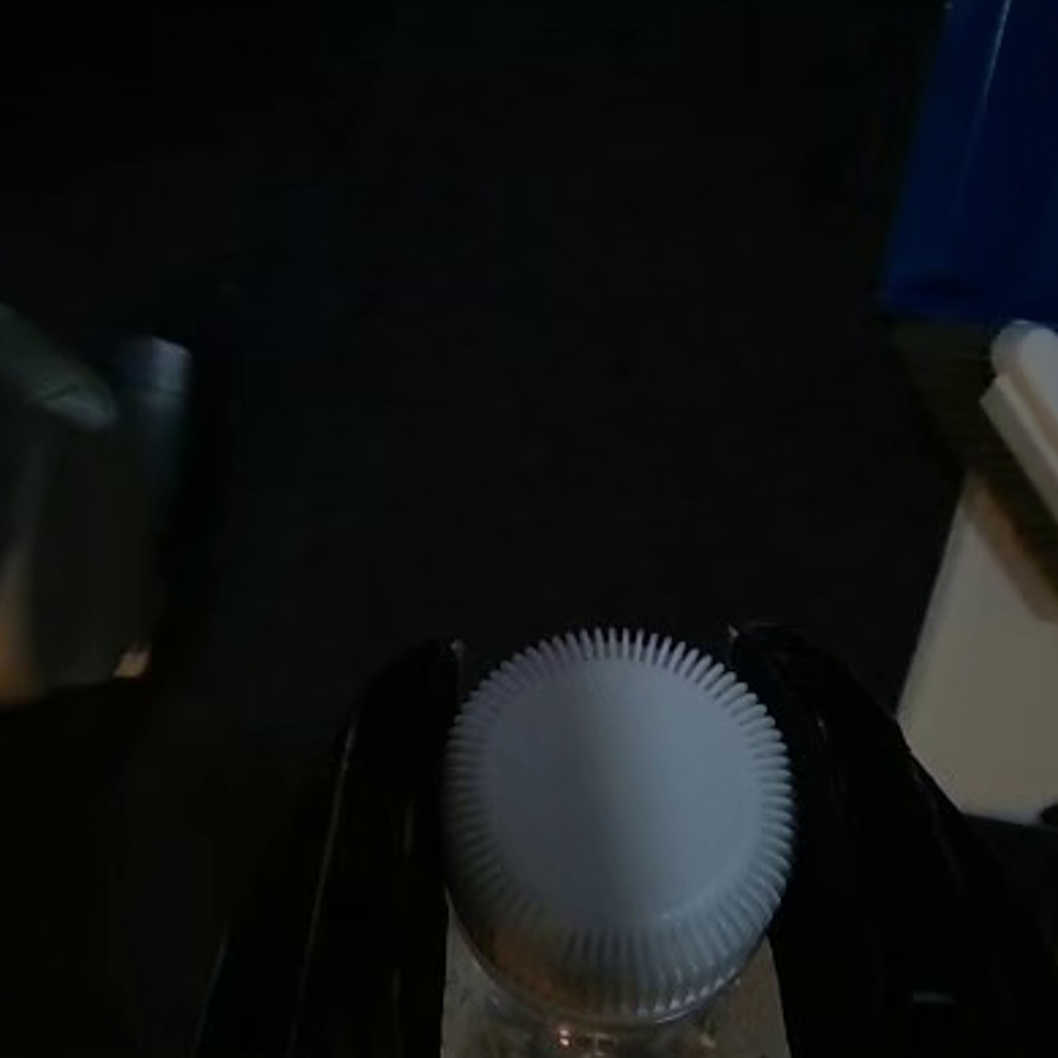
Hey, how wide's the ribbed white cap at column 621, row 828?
Looks like 2.4 centimetres.
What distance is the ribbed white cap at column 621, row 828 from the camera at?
Close to 7.6 centimetres.
